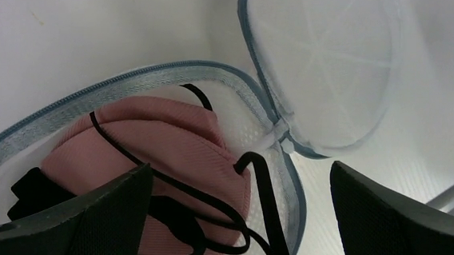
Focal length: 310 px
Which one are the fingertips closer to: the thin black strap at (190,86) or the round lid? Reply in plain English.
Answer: Pretty sure it's the thin black strap.
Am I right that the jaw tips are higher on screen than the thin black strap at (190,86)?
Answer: No.
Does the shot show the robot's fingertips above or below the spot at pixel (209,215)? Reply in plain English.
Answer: In the shot, the robot's fingertips are above the spot at pixel (209,215).
